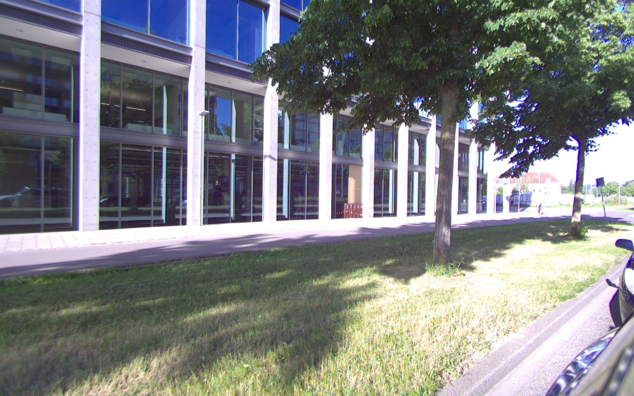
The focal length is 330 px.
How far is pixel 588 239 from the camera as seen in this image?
11.8m

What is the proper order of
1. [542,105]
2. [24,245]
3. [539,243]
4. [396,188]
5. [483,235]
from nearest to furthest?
[24,245], [539,243], [542,105], [483,235], [396,188]

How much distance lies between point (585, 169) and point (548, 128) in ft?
8.45

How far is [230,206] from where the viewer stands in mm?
19228

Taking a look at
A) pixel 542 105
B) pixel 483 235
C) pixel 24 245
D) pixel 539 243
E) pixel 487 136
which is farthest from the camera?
pixel 487 136

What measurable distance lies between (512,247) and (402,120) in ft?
15.8

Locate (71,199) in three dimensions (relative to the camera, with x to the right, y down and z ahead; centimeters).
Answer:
(-944, 6, 1284)

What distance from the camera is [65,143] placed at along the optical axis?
12.7m

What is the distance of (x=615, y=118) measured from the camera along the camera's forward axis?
44.2 feet

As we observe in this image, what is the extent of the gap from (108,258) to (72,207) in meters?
8.92

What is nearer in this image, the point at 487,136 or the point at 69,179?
the point at 69,179

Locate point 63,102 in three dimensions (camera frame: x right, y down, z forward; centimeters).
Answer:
(-959, -347, 1256)

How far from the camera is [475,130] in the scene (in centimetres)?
1443

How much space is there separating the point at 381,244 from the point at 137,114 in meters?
21.2

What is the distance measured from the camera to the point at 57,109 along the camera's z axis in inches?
490

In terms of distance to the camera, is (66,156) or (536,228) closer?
(66,156)

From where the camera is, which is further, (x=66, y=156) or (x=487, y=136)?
(x=487, y=136)

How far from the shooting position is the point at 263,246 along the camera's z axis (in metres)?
9.33

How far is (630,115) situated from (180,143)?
1752 cm

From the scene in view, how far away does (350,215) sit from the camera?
2235 cm

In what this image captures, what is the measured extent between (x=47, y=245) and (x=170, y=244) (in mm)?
3003

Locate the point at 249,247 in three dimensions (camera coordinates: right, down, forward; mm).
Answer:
(-1845, 1312, 9124)

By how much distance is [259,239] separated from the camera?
1067cm
